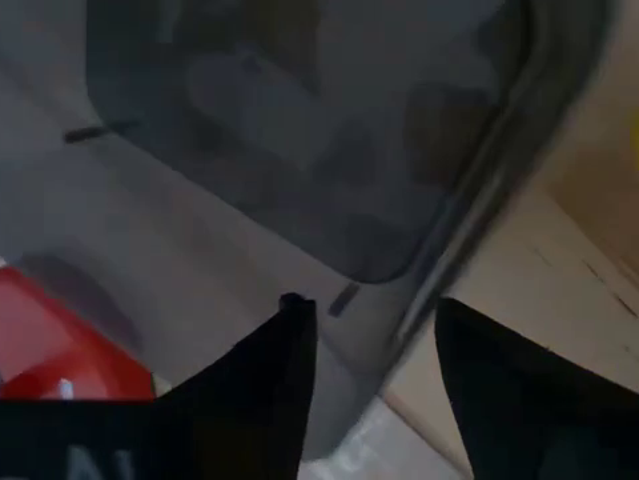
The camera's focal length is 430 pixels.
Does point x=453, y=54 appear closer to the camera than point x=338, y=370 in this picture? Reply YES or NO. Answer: YES
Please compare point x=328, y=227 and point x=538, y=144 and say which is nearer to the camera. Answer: point x=538, y=144
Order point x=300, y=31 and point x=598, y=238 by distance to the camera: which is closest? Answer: point x=598, y=238
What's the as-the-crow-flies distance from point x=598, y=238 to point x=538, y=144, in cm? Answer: 3.5 centimetres
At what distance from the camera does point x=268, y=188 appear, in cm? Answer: 18.7 centimetres
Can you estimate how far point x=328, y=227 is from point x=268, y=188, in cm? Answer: 3.1 centimetres
